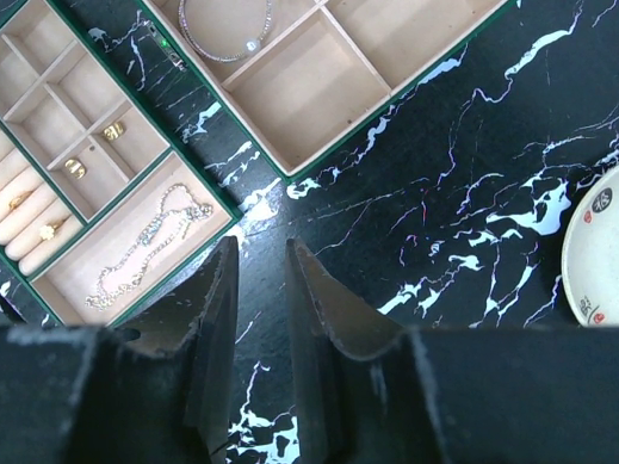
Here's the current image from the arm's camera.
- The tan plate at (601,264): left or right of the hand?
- right
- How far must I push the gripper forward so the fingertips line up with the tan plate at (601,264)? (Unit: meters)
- 0.080 m
